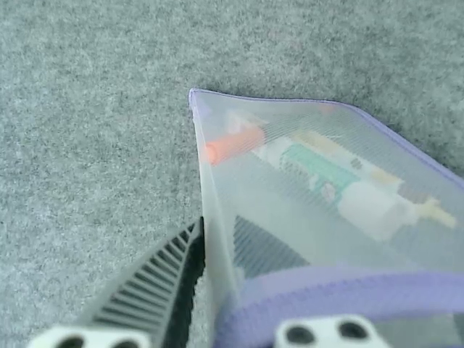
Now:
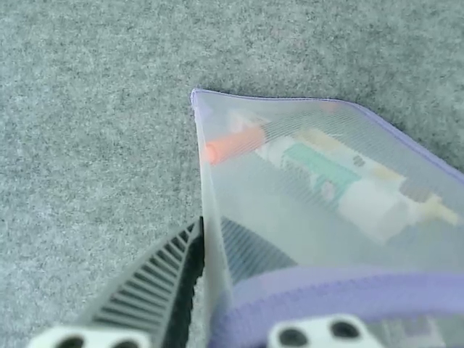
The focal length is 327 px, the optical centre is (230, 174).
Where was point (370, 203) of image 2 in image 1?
[366, 203]
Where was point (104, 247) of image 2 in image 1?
[102, 249]
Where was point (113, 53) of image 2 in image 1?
[112, 56]
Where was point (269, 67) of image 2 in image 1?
[266, 69]
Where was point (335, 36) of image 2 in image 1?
[332, 38]
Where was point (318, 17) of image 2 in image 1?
[315, 20]
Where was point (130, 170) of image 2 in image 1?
[129, 171]
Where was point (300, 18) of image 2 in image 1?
[297, 21]
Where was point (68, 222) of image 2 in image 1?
[67, 224]
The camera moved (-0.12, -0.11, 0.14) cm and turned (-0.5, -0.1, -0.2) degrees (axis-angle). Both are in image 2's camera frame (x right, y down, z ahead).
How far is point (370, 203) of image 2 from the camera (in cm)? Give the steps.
Match in image 1: (366, 203)
Lens distortion: small
Corrected for the turn = (366, 203) rotated by (0.5, 0.1, 0.2) degrees = (366, 201)
Shift in x = 366 − 370 = -4 px, too small to triangulate
Estimated depth ≈ 21.0 cm
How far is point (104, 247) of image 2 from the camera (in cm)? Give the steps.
Match in image 1: (102, 249)
Lens distortion: small
Corrected for the turn = (102, 249) rotated by (0.5, 0.1, 0.2) degrees = (103, 246)
Shift in x = 103 − 104 = -1 px, too small to triangulate
Estimated depth ≈ 26.5 cm
